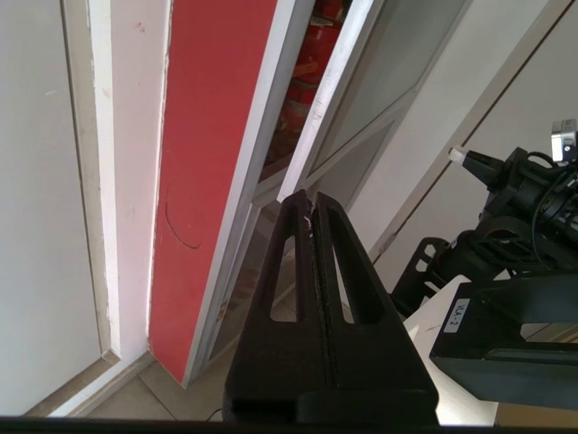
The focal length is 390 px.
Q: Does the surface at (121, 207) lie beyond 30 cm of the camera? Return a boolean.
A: True
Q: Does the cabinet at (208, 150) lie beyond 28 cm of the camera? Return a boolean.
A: True
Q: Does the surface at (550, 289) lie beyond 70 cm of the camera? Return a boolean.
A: False
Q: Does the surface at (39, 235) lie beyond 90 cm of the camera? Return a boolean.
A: False
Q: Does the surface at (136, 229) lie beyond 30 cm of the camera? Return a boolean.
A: True
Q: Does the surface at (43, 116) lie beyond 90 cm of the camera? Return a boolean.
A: False
